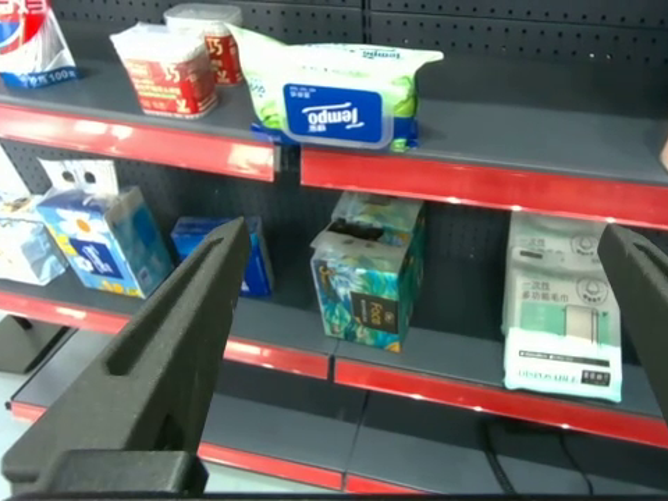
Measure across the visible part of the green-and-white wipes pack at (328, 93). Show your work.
True span ≈ 9.2 cm
Edge pixels: (322, 143), (335, 44)
Span in the image = √((335 - 322)² + (143 - 44)²) = 100 px
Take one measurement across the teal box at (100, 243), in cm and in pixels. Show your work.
True span ≈ 15.3 cm
Edge pixels: (70, 261), (151, 214)
Span in the image = √((151 - 70)² + (261 - 214)²) = 94 px
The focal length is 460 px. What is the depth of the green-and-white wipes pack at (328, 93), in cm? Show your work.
Depth = focal length × true span / span in the image = 460 × 9.2 / 100 = 42.3 cm
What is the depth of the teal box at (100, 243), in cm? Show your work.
Depth = focal length × true span / span in the image = 460 × 15.3 / 94 = 74.9 cm
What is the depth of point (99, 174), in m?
0.73
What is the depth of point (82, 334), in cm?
117.1
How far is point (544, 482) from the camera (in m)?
0.95
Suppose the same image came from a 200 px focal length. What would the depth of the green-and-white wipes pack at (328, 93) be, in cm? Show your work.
Depth = focal length × true span / span in the image = 200 × 9.2 / 100 = 18.4 cm
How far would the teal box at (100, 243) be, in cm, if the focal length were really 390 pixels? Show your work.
Depth = focal length × true span / span in the image = 390 × 15.3 / 94 = 63.5 cm
